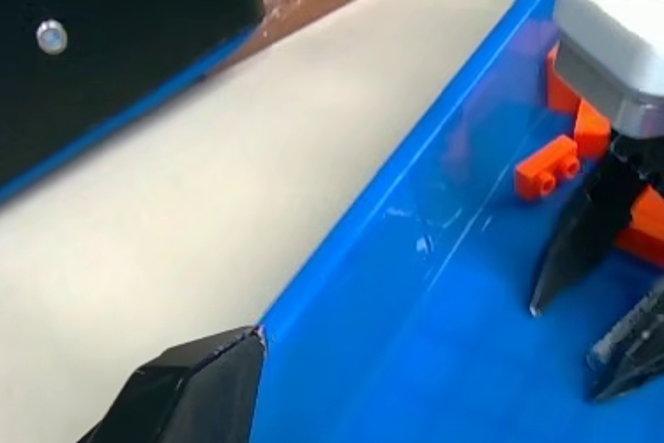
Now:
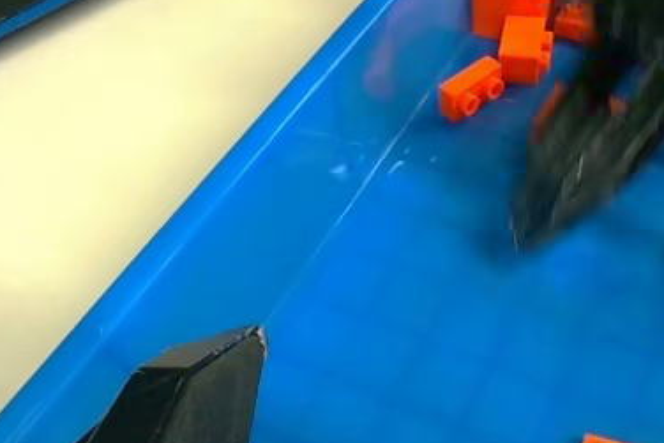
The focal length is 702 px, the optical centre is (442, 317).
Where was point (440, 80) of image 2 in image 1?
[516, 159]
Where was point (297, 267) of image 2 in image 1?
[380, 354]
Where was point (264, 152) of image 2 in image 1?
[350, 250]
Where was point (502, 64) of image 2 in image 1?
[577, 142]
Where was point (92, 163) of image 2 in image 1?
[184, 251]
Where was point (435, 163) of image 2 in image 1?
[512, 244]
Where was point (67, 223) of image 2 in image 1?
[161, 311]
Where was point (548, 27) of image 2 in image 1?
hidden
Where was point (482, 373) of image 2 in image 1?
out of view
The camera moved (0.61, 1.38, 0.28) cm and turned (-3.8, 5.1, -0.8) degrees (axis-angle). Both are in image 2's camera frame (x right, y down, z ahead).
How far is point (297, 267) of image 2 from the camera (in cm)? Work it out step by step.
Same point in image 1: (380, 354)
Lens distortion: small
Without the rotation = (380, 354) rotated by (3.8, -5.1, 0.8) degrees = (316, 306)
Shift in y = 306 - 267 = 39 px
Pixels from centre = 306 - 317 = -11 px
Depth = (focal length × move down - pixels from centre × move ahead) / shift = (702 × 1.38 - (-11) × 0.28) / 39 = (968.76 - (-3.08)) / 39 = 971.84 / 39 = 24.9 cm
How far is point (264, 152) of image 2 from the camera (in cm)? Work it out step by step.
Same point in image 1: (350, 250)
Lens distortion: small
Without the rotation = (350, 250) rotated by (3.8, -5.1, 0.8) degrees = (286, 199)
Shift in y = 199 - 152 = 47 px
Pixels from centre = 199 - 317 = -118 px
Depth = (focal length × move down - pixels from centre × move ahead) / shift = (702 × 1.38 - (-118) × 0.28) / 47 = (968.76 - (-33.04)) / 47 = 1001.8 / 47 = 21.3 cm
